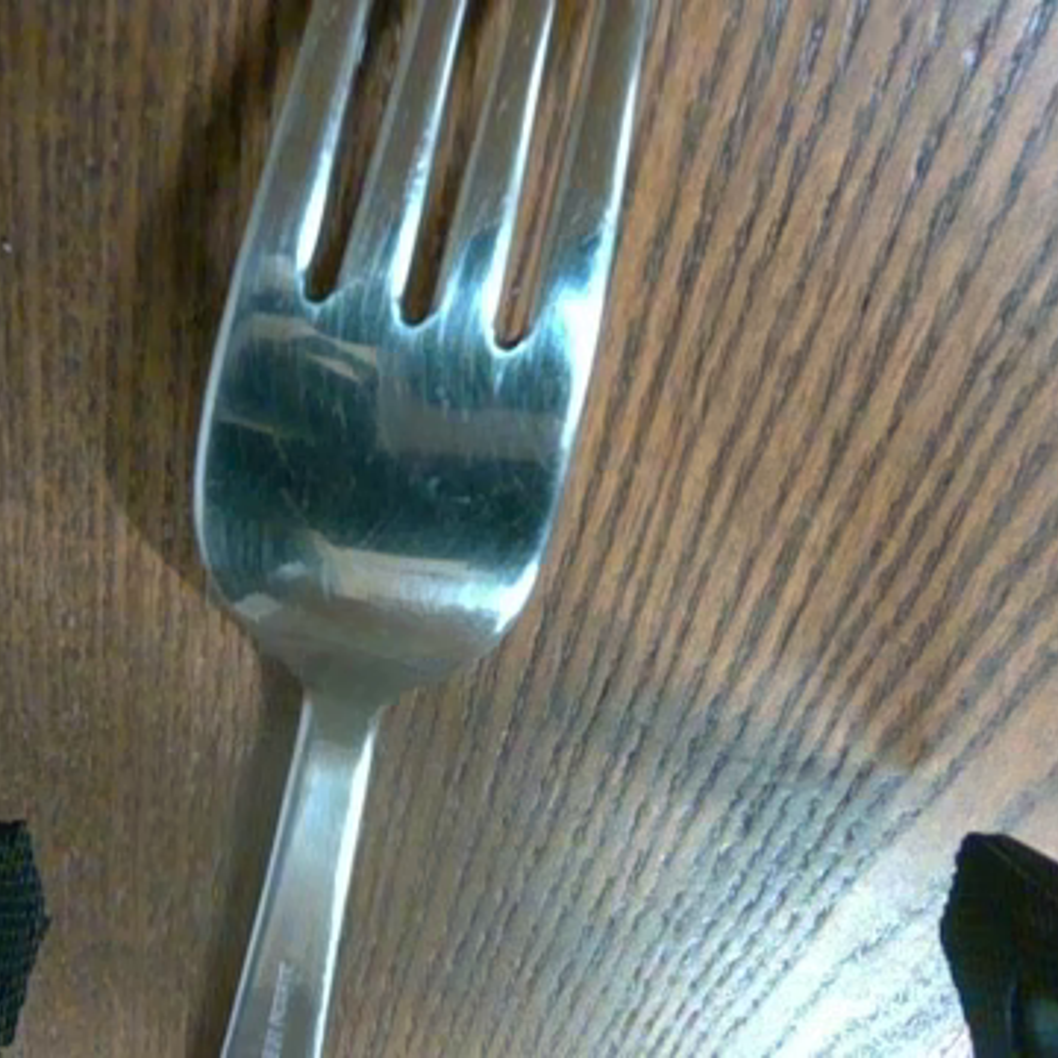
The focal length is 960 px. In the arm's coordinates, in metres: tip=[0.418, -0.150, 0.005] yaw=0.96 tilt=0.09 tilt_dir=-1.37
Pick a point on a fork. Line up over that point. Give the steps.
Fork: at (392, 421)
Spot straight below the gripper: (491, 784)
Offset right in the image ≈ -0.009 m
Offset up in the image ≈ 0.044 m
Image right, in the arm's axes = (cos(yaw), sin(yaw)) = (cos(0.96), sin(0.96)) = (0.574, 0.819)
Image up, in the arm's axes = (-sin(yaw), cos(yaw)) = (-0.819, 0.574)
Move = offset right × image right + offset up × image up = -0.009 × (0.574, 0.819) + 0.044 × (-0.819, 0.574) = (-0.041, 0.018) m
Target = tip + move = (0.418, -0.150) + (-0.041, 0.018) = (0.377, -0.132) m
Distance to move = √((-0.041)² + 0.018²) = 0.045 m
Lined up to begin with (within 0.02 m)? 0.045 ≥ 0.02, so no
